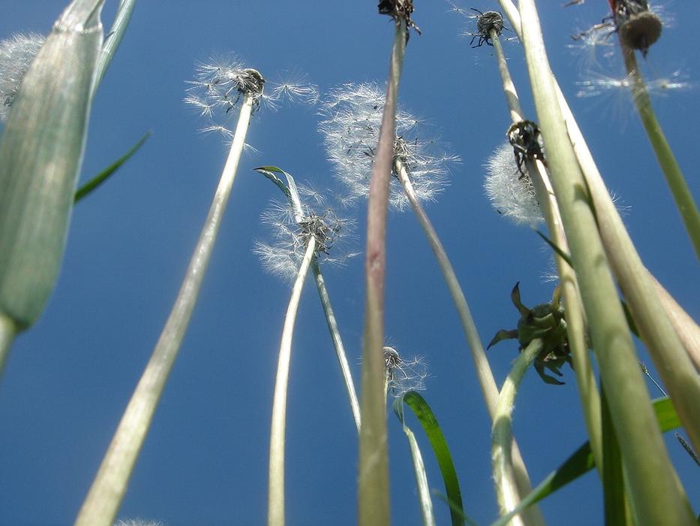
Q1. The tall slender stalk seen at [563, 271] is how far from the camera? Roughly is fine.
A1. It's roughly 36 centimetres from the lens.

